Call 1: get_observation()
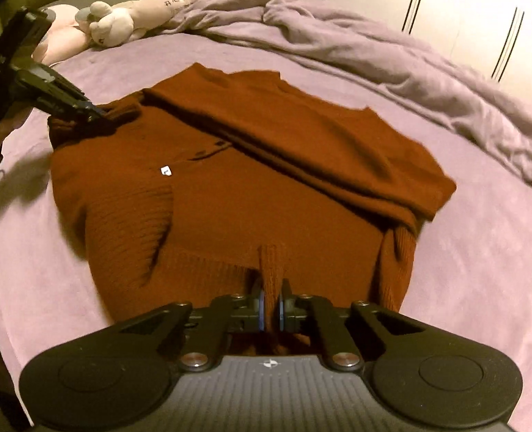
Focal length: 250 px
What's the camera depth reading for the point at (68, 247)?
Roughly 0.170 metres from the viewpoint.

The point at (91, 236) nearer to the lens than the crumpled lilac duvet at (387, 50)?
yep

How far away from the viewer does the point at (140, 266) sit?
The camera is 0.136 metres from the point at (140, 266).

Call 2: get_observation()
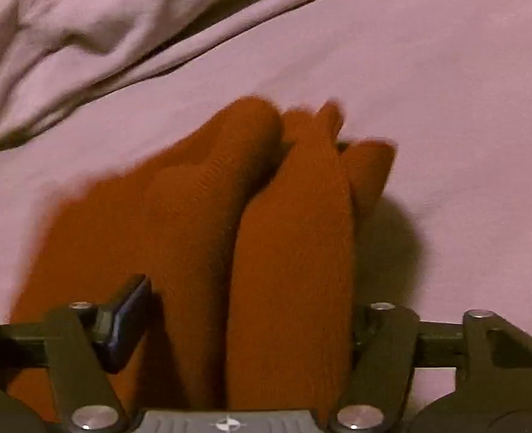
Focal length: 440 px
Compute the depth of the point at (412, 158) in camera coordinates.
0.228 metres from the camera.

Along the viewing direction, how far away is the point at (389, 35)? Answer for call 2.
Maybe 0.297 metres.

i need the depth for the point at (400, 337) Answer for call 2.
That's 0.084 metres.

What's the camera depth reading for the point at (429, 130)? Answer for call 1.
I'd estimate 0.408 metres.

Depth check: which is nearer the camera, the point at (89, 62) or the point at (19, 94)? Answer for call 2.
The point at (89, 62).

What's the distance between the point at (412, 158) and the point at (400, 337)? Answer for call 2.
0.163 metres

